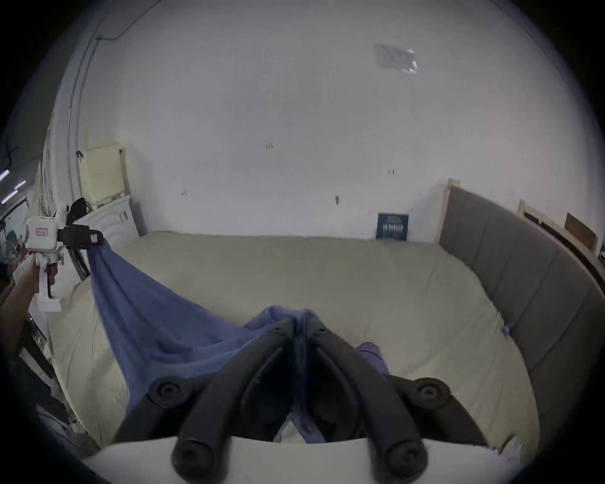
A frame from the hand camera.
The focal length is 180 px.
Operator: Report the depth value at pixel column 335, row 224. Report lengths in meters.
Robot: 0.942 m
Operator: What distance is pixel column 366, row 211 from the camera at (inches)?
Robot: 34.8 in
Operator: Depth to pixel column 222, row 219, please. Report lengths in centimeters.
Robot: 103.3 cm
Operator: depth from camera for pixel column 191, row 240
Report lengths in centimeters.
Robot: 96.5 cm
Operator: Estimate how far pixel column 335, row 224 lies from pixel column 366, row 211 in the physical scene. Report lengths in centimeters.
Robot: 18.1 cm
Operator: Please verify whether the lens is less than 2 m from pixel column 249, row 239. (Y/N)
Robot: Y
